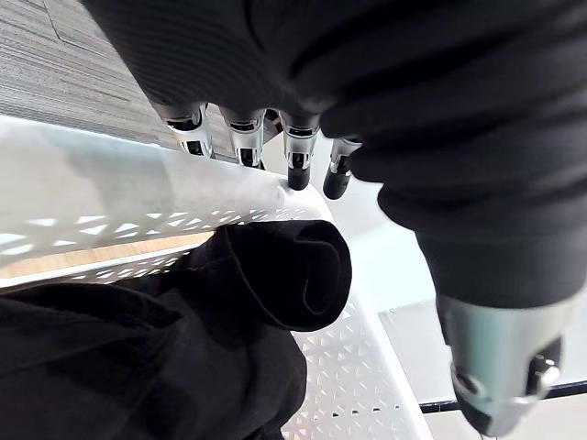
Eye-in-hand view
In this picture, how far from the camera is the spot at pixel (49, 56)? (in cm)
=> 67.9 cm.
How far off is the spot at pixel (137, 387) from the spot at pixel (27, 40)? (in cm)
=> 96.4 cm.
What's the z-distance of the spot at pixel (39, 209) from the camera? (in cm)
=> 6.3 cm.
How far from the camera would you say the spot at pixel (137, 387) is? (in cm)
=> 9.2 cm.
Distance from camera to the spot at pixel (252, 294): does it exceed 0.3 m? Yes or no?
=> No.
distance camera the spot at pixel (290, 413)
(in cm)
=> 20.1 cm.
